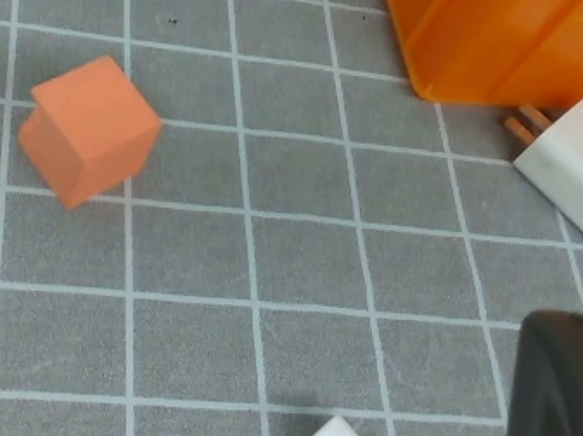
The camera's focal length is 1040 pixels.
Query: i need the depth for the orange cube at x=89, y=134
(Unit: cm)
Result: 37.7
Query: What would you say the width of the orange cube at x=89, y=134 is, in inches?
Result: 1.9
